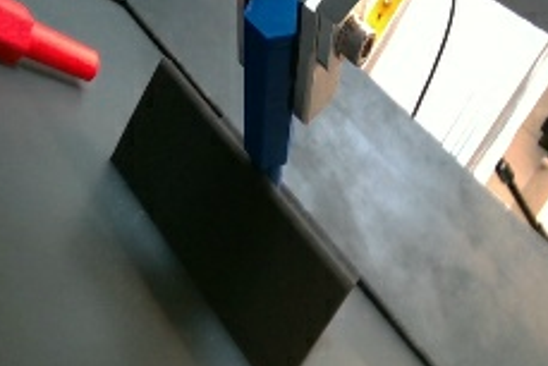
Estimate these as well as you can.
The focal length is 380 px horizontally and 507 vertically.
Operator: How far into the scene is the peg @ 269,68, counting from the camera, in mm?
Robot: 126mm
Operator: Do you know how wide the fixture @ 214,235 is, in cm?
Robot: 5.1cm
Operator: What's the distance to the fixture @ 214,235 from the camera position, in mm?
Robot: 166mm
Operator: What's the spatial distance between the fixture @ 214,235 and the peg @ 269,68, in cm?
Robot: 6.8cm
